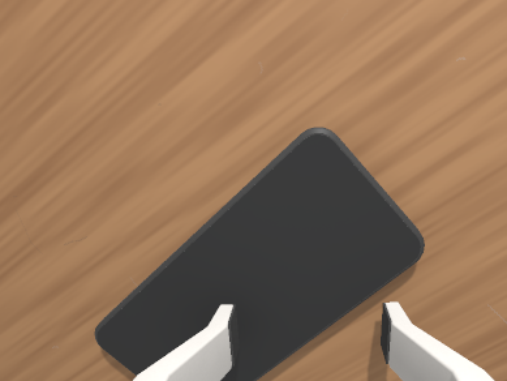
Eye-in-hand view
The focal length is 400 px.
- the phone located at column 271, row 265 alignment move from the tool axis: 0.016 m to the left, 0.028 m up
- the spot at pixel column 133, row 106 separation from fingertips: 0.116 m
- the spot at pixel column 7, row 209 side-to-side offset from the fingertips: 0.133 m to the left
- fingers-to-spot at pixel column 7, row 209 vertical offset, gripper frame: 0.049 m up
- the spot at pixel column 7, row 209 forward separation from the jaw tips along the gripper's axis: 0.014 m
